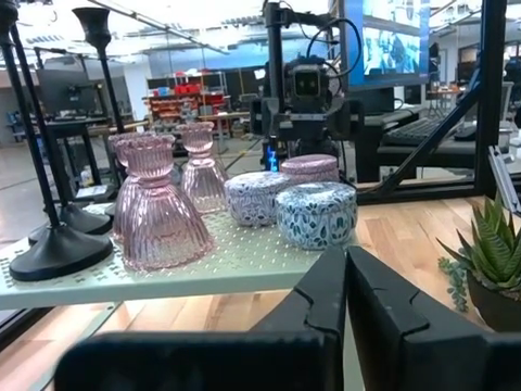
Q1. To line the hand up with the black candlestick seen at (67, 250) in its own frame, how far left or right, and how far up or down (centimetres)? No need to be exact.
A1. Left by 21 centimeters; down by 8 centimeters.

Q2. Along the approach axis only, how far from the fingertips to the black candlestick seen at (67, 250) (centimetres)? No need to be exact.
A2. Roughly 15 centimeters.

